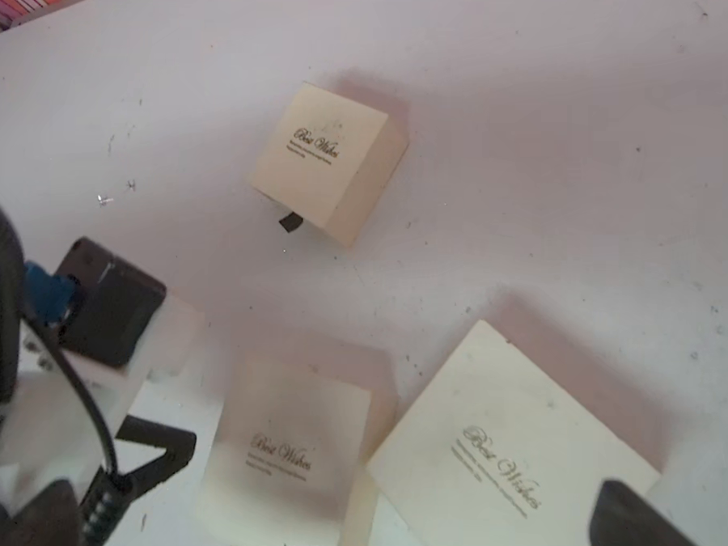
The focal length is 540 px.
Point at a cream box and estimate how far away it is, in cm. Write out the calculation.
Location: (287, 493)
Edges: (211, 449), (376, 501)
Size in pixels = sqrt((376 - 211)**2 + (501 - 449)**2) = 173 px
Actual size ~ 10.1 cm
Distance = focal length * actual size / size in pixels = 540 * 10.1 / 173 = 31.5 cm
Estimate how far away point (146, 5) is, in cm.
60.4
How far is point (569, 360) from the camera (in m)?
0.276
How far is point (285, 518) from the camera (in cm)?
29.2
